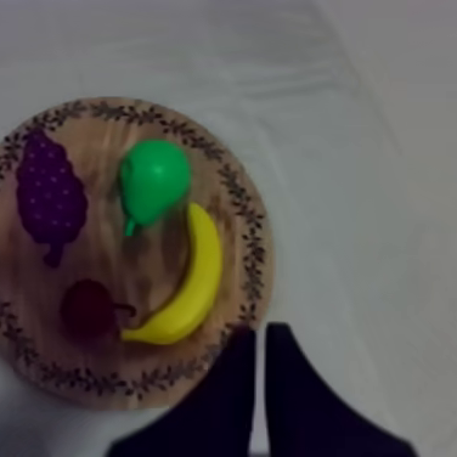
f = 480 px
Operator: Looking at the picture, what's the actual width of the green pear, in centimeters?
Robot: 6.3 cm
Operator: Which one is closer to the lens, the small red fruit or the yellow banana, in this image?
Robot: the small red fruit
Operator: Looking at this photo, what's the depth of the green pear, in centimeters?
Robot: 40.6 cm
